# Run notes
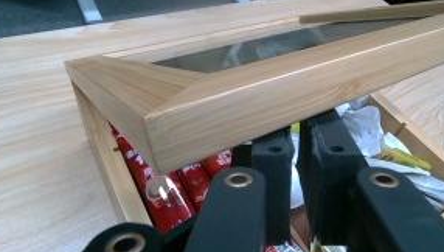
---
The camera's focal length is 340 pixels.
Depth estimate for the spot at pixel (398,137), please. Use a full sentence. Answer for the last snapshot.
The depth of the spot at pixel (398,137) is 0.263 metres.
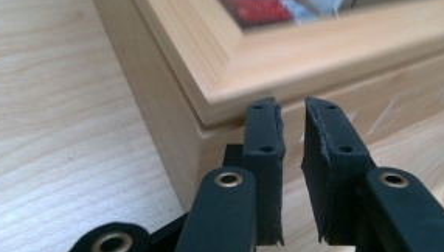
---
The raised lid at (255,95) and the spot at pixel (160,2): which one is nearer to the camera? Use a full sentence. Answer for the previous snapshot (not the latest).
Of the raised lid at (255,95) and the spot at pixel (160,2), nearest the camera position is the raised lid at (255,95).
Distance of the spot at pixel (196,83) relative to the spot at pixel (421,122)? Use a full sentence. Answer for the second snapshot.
In the real scene, the spot at pixel (421,122) and the spot at pixel (196,83) are separated by 0.191 metres, point to point.
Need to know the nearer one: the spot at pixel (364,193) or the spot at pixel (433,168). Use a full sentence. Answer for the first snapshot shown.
In the comparison between the spot at pixel (364,193) and the spot at pixel (433,168), the closer to the camera is the spot at pixel (364,193).
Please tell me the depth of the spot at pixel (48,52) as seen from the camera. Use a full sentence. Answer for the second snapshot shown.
The picture puts the spot at pixel (48,52) at a depth of 0.217 metres.
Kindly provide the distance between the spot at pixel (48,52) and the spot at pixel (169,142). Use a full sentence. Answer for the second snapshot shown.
The spot at pixel (48,52) and the spot at pixel (169,142) are 0.119 metres apart.
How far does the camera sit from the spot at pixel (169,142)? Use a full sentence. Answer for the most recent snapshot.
Looking through the camera, the spot at pixel (169,142) is about 0.153 metres away.
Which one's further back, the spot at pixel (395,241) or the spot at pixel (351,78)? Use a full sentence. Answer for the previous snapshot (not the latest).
Comparing how far the spot at pixel (395,241) and the spot at pixel (351,78) are from the camera, the farther is the spot at pixel (351,78).
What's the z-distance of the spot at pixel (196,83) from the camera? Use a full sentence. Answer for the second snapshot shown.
Looking through the camera, the spot at pixel (196,83) is about 0.100 metres away.
